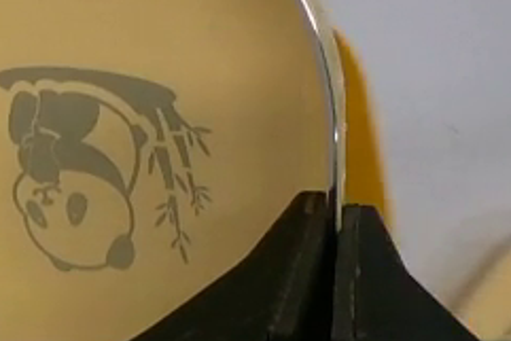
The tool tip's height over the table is 34.1 centimeters.
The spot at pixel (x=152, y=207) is 29.4 centimeters above the table.
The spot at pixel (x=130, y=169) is 29.2 centimeters above the table.
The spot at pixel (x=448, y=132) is 0.0 centimeters above the table.
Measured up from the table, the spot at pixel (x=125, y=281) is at 28.6 centimeters.
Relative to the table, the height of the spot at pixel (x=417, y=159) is 0.0 centimeters.
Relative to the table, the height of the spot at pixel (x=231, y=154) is 30.9 centimeters.
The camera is 47.7 centimeters above the table.
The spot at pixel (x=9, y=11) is 28.4 centimeters above the table.
